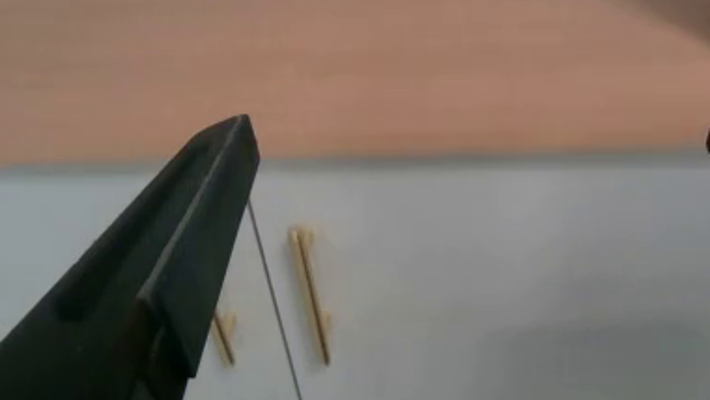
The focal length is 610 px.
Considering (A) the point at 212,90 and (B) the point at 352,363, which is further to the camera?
(B) the point at 352,363

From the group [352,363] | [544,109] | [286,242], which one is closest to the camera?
[544,109]

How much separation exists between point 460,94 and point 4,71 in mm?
363

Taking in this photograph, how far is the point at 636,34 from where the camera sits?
478mm

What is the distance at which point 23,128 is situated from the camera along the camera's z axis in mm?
435

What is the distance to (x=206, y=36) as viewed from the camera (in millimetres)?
543

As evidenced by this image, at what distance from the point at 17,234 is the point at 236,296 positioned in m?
0.162

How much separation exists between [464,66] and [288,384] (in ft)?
1.110

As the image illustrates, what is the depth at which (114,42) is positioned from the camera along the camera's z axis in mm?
546

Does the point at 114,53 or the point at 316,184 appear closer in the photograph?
the point at 316,184

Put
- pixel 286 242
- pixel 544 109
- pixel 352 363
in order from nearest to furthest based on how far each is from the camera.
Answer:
pixel 544 109 → pixel 286 242 → pixel 352 363

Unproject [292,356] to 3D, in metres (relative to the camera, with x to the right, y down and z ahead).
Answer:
(-0.053, 0.139, 0.565)

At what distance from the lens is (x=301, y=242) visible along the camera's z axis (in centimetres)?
45.6

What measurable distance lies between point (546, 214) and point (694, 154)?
0.361 feet

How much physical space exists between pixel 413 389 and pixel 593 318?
0.610 ft

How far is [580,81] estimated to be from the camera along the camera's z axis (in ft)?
1.374

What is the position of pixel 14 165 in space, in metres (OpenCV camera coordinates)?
(-0.217, -0.023, 0.424)

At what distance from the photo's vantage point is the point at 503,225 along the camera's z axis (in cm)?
44.3

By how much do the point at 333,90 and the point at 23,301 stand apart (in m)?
0.309

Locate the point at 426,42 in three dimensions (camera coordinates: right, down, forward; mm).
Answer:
(60, -131, 496)

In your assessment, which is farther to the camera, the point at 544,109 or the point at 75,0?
the point at 75,0

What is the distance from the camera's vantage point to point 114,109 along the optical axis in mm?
445

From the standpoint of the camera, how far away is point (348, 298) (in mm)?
508
